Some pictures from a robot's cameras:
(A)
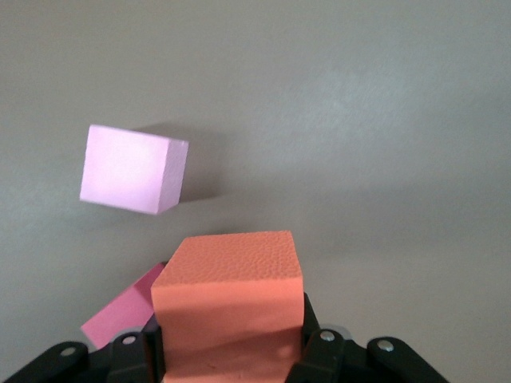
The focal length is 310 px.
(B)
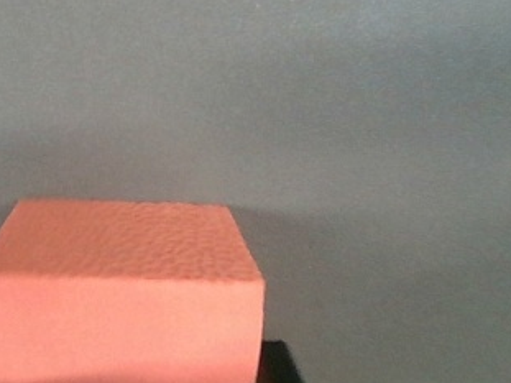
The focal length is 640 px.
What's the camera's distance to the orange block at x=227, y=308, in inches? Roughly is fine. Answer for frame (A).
about 5 inches
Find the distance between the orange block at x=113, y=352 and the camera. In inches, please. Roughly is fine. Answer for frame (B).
about 5 inches
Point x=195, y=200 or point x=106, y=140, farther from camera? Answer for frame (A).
point x=195, y=200
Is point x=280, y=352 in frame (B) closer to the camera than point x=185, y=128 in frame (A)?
yes
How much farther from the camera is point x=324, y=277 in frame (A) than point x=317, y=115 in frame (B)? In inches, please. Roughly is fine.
4 inches
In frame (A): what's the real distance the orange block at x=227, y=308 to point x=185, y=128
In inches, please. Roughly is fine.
about 8 inches
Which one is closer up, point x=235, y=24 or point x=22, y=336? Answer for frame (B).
point x=22, y=336
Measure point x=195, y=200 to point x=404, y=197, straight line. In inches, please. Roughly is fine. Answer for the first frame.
about 8 inches
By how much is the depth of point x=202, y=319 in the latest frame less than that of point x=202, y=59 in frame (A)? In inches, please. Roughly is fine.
6 inches
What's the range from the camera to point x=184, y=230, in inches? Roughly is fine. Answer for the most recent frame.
about 6 inches
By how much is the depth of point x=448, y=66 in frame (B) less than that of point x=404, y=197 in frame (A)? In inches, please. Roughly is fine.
4 inches
